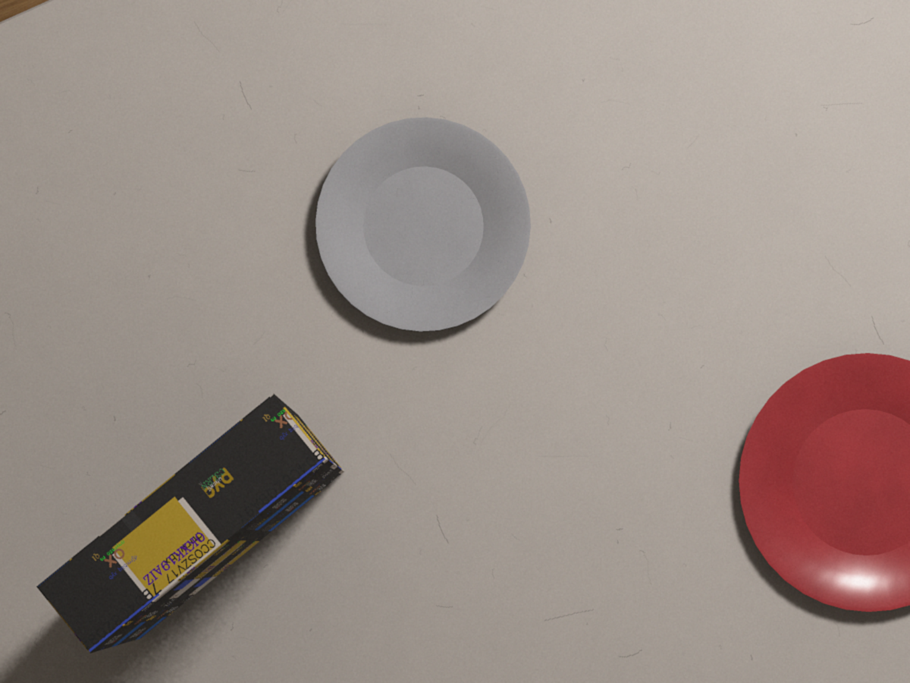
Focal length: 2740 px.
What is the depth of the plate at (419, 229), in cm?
207.1
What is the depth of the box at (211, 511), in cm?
175.9
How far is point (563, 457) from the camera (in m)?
2.059
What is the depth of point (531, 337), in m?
2.065
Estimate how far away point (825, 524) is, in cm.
205.1
